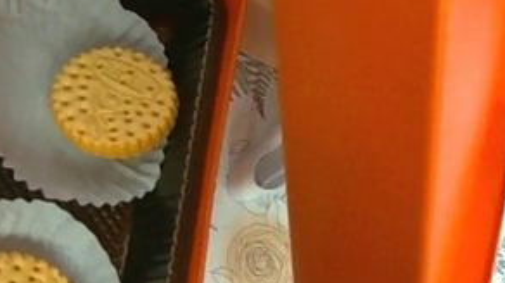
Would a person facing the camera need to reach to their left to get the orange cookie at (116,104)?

no

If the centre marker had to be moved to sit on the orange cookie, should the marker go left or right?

left

